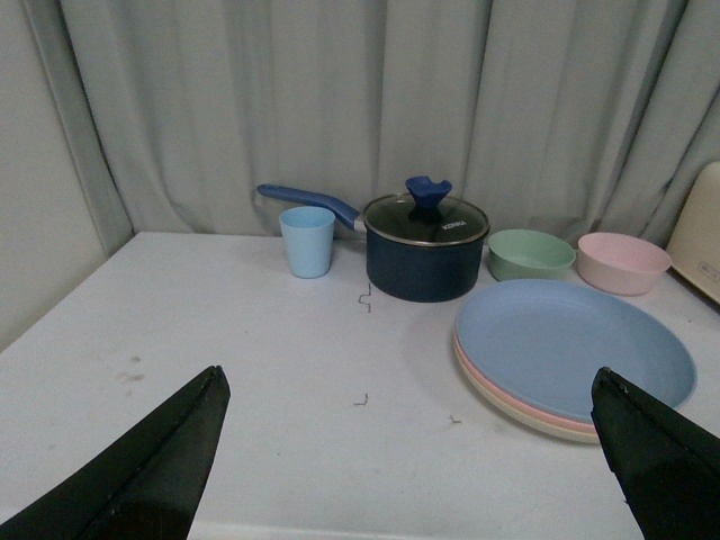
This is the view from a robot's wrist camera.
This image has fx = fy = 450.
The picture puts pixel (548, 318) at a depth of 533 millimeters.
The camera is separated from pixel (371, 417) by 421 millimeters.
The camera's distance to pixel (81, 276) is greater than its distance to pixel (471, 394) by 184 millimeters.
